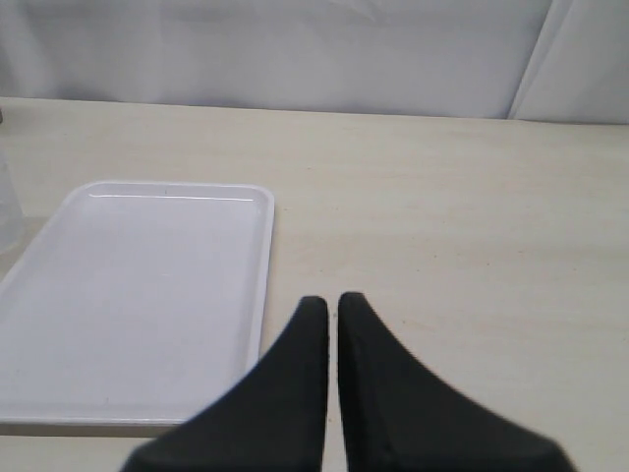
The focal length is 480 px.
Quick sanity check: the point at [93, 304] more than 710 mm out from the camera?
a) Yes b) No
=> b) No
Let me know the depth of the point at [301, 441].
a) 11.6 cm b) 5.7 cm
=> b) 5.7 cm
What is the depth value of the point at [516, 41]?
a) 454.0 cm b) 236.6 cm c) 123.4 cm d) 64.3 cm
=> d) 64.3 cm
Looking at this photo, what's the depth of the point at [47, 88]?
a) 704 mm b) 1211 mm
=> a) 704 mm
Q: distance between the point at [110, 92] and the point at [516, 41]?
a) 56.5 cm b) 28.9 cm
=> a) 56.5 cm
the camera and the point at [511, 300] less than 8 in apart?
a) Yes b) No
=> b) No
